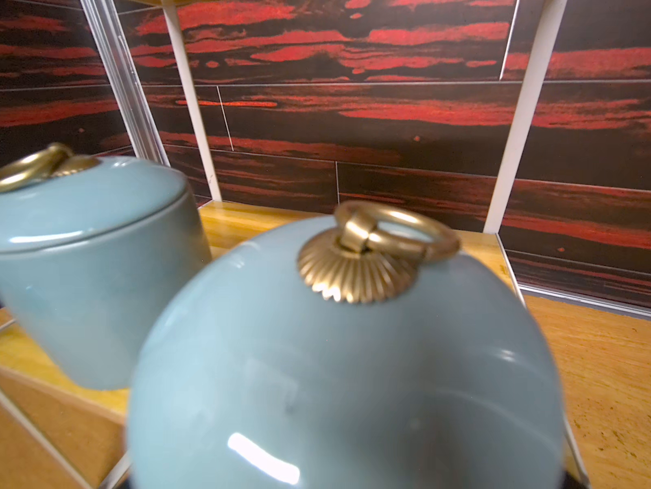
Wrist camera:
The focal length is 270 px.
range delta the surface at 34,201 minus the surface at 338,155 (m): -0.36
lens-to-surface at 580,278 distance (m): 0.39
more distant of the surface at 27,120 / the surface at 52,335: surface at 27,120
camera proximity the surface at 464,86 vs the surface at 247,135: surface at 464,86
